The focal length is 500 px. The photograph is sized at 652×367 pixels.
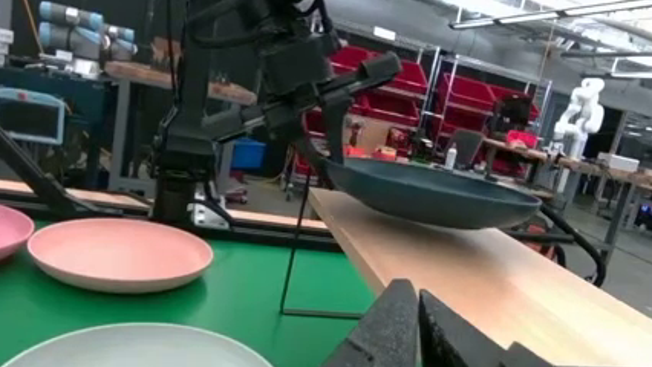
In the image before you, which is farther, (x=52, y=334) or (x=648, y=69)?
(x=648, y=69)

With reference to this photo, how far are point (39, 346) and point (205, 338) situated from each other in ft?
0.394

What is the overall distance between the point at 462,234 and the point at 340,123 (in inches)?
5.83

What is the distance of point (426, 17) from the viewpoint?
5.173 m

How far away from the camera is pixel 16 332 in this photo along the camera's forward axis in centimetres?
41.3

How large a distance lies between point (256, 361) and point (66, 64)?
8.038 ft

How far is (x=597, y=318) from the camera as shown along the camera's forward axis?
29.3cm

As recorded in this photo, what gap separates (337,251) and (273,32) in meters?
0.438

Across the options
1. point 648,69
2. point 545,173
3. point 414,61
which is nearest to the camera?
point 545,173

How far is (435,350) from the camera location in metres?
0.083

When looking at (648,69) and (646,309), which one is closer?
(646,309)

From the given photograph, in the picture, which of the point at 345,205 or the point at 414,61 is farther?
the point at 414,61

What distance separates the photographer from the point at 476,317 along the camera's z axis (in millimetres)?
263

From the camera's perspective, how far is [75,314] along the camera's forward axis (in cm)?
45.9

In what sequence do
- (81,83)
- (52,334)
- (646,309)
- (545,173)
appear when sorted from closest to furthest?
1. (52,334)
2. (81,83)
3. (646,309)
4. (545,173)

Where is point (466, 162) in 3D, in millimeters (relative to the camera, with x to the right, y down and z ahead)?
(1043, -151, 3626)

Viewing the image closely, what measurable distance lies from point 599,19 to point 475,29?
1255 millimetres

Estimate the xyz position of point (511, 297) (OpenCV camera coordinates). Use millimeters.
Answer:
(119, 73, 306)

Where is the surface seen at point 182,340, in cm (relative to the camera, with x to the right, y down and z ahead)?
(-11.9, 13.2, 41.7)

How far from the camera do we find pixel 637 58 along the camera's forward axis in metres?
5.186

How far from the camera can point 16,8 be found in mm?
3999

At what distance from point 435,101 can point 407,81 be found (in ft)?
1.320

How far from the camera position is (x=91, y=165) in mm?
2680
